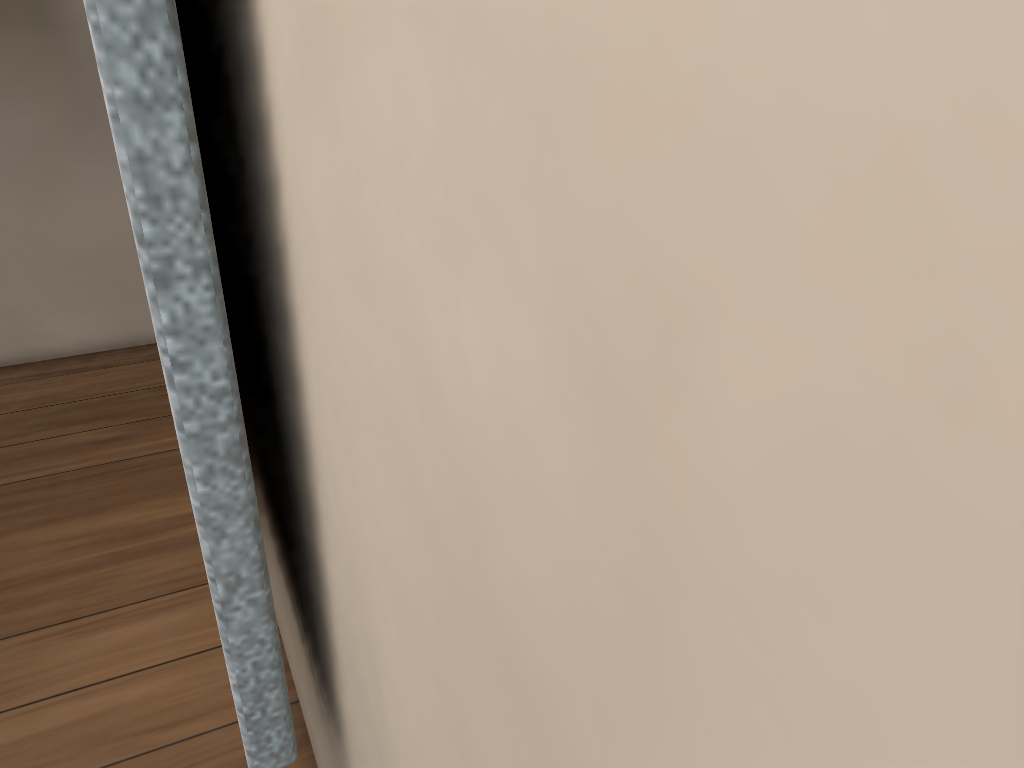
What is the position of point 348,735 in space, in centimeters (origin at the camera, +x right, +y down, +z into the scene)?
(-12.6, 27.2, 60.7)

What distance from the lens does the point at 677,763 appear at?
0.463ft

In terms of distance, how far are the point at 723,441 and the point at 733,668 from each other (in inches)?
1.43

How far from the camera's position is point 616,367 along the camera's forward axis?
0.14 metres

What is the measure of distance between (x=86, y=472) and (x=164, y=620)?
469 millimetres

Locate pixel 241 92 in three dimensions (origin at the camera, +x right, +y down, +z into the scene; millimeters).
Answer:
(-166, -178, 480)

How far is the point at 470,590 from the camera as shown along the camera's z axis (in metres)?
0.24

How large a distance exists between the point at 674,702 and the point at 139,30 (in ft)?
1.25

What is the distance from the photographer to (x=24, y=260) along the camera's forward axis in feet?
5.81

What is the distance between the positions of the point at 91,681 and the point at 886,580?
123.2cm

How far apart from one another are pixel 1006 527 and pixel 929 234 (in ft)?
0.10

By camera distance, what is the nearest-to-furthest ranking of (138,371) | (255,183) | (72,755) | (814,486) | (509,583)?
(814,486)
(509,583)
(255,183)
(72,755)
(138,371)

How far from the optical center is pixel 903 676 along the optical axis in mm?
89

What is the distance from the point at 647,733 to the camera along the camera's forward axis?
0.15 meters

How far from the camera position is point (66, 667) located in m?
1.10

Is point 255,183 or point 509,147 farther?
point 255,183

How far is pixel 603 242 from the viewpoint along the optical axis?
0.429ft

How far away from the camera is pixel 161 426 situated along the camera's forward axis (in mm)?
1644

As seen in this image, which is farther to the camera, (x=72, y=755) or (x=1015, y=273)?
(x=72, y=755)

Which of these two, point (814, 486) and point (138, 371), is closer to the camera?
point (814, 486)

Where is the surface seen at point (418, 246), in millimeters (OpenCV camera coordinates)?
(-26, -39, 221)

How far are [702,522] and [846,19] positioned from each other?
2.79 inches

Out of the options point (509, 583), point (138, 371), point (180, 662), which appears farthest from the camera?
point (138, 371)
